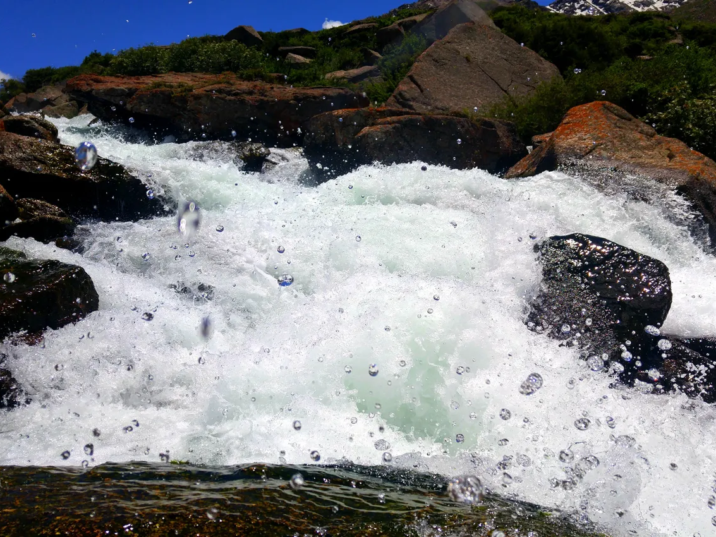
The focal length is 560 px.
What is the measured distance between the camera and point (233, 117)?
1069 cm

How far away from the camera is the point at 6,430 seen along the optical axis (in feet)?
10.9

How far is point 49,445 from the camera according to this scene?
308 cm

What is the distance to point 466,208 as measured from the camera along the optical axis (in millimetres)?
7403

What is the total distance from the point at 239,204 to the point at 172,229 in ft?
4.51

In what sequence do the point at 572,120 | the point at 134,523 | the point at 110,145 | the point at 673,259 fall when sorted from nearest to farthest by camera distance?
the point at 134,523 → the point at 673,259 → the point at 572,120 → the point at 110,145

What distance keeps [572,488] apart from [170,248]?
16.4ft

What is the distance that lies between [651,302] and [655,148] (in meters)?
4.23

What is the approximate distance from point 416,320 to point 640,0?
128 feet

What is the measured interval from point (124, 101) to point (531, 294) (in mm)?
9835

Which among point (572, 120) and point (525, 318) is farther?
point (572, 120)

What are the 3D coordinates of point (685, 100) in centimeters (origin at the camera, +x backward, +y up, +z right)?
(-934, 281, 547)

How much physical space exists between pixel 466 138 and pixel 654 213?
3300mm

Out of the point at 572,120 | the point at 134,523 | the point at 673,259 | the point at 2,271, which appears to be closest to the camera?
the point at 134,523

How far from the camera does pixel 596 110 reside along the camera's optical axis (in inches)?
336

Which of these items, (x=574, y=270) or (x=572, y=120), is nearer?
(x=574, y=270)

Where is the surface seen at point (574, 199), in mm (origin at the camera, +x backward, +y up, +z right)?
(-7181, 888, 2772)

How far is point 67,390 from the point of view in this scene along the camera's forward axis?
3.85 m

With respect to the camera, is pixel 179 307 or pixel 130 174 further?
pixel 130 174

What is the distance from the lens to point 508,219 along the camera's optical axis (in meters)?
6.63

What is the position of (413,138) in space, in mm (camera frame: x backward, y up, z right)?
(-9045, 2101, 897)

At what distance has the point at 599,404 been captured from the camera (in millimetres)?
3764

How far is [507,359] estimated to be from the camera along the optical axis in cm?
420
